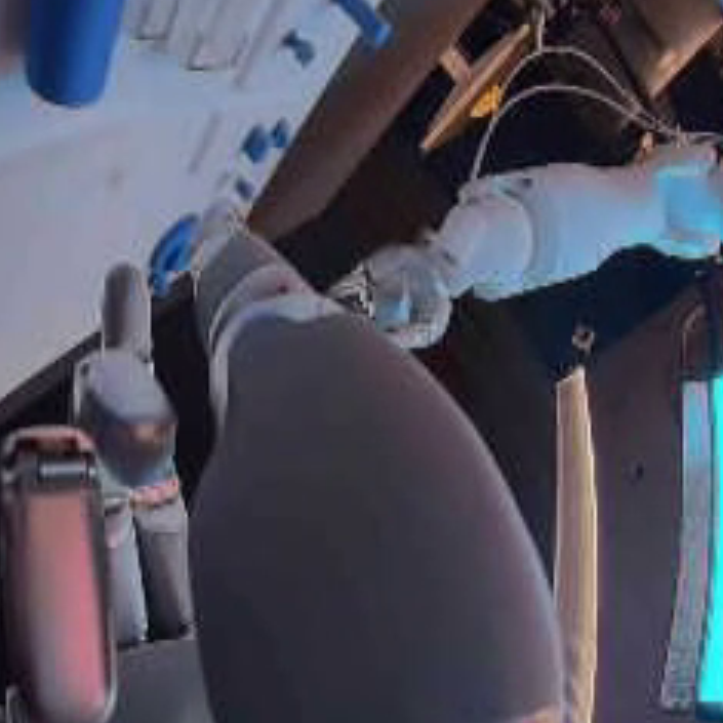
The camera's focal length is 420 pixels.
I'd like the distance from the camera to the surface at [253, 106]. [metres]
Somewhere near 0.290 metres.
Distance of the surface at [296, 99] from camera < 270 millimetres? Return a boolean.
false
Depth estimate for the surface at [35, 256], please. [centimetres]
18.7 centimetres.
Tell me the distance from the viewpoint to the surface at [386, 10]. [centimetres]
Close to 37.0 centimetres.
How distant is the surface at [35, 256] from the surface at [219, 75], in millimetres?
Best guess: 149 millimetres.
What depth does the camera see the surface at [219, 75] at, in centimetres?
23.2 centimetres.
